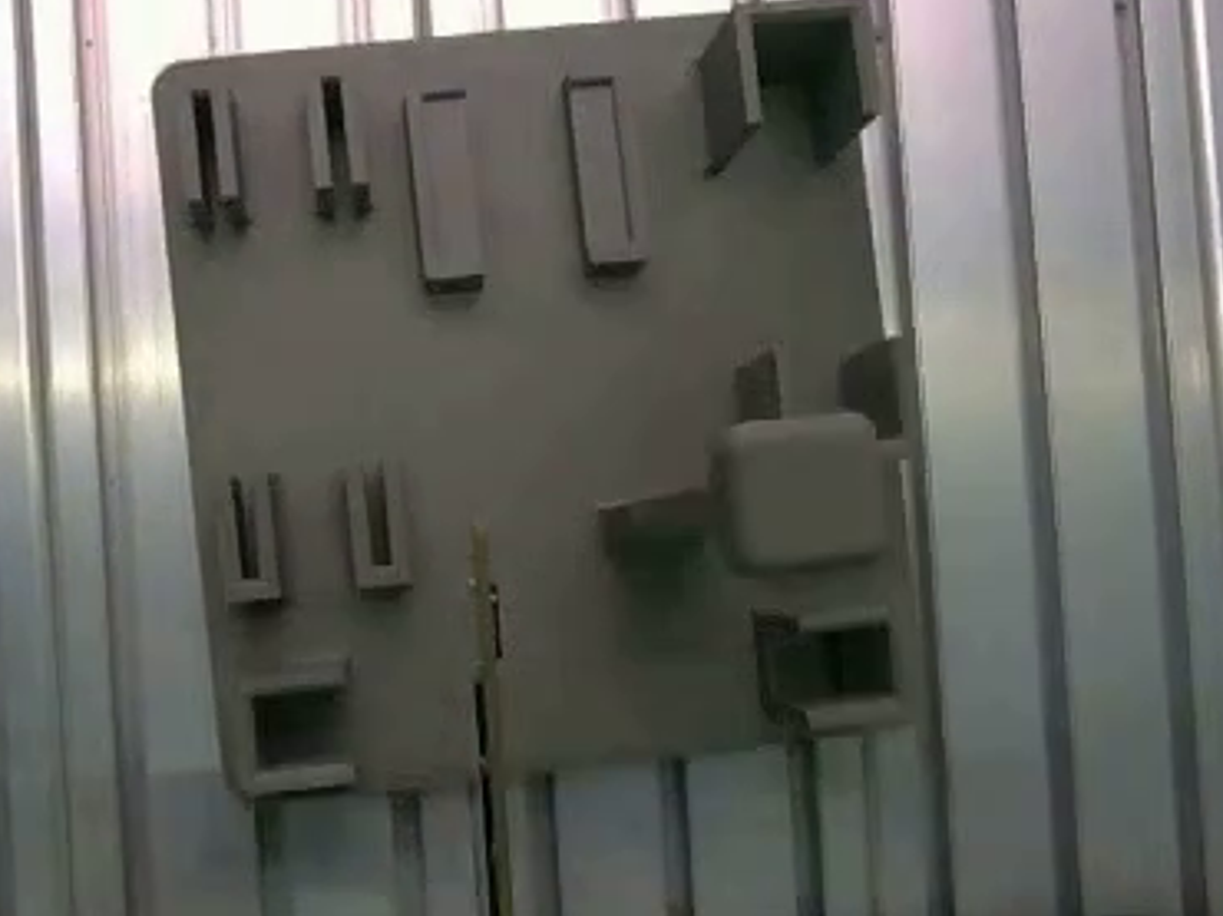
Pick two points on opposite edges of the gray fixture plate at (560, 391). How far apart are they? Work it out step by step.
Actual size: about 21.2 cm
Opposite edges: (509, 34), (578, 762)
Size in the image = sqrt((578 - 509)^2 + (762 - 34)^2) = 731 px
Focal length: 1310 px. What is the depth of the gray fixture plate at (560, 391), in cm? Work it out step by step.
Distance = focal length * actual size / size in the image = 1310 * 21.2 / 731 = 38.0 cm
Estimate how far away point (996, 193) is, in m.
0.39
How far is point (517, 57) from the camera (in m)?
0.38
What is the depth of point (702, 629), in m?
0.38
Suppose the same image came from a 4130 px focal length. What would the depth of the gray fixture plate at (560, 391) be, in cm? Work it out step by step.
Distance = focal length * actual size / size in the image = 4130 * 21.2 / 731 = 119.8 cm
